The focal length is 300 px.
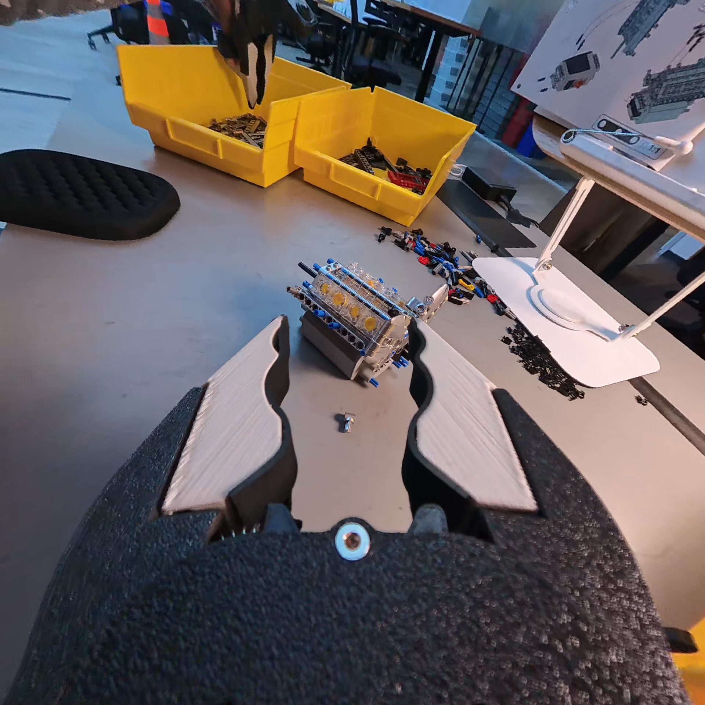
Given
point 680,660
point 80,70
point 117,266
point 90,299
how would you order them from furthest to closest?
point 80,70
point 117,266
point 90,299
point 680,660

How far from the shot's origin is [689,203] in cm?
23.4

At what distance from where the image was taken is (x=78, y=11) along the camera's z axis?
0.338m

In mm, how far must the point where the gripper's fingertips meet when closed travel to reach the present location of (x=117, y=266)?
259

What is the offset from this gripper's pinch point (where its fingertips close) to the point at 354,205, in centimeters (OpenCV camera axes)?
(0.3, -21.5, 31.1)

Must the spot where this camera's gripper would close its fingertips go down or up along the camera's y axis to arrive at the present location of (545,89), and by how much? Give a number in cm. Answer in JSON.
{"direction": "up", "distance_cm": 25.8}

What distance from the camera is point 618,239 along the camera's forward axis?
6.731ft

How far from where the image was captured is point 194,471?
68mm

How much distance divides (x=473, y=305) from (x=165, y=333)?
1.077 feet

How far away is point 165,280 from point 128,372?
0.347 feet

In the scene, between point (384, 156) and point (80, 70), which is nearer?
point (384, 156)

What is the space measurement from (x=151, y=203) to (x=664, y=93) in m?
0.482

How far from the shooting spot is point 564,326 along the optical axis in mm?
365

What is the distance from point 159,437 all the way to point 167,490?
0.69 inches

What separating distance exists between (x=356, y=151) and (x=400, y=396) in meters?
0.528

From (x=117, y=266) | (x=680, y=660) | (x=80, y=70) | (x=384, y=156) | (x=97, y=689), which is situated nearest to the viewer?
(x=97, y=689)

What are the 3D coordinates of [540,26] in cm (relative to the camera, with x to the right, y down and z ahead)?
(225.7, -390.5, 354.8)

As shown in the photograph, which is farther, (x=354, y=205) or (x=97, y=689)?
(x=354, y=205)

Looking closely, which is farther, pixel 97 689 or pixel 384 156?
pixel 384 156

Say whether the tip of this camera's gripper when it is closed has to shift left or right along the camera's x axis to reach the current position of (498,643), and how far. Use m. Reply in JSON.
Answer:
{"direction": "right", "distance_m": 0.020}

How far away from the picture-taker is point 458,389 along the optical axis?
3.63 inches

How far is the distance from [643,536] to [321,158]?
0.530m

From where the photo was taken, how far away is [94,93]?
510 mm

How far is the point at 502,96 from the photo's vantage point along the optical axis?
14.148 ft

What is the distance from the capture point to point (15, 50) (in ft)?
7.670

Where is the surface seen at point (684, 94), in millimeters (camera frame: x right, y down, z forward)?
(268, -208, 238)

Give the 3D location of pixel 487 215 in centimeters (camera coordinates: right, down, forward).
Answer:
(25.5, -25.8, 55.9)
